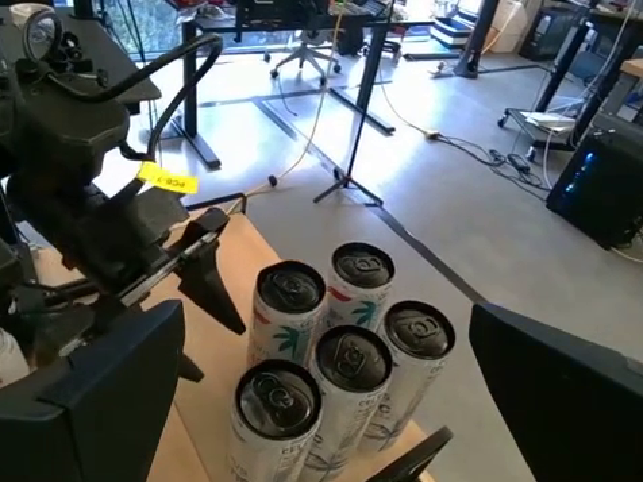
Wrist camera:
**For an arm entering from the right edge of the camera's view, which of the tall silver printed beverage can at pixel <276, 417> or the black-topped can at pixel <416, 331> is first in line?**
the black-topped can

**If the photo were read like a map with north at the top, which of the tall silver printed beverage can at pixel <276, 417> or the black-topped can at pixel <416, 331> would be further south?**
the tall silver printed beverage can

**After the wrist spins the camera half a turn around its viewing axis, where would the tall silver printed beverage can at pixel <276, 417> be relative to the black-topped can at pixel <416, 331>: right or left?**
right

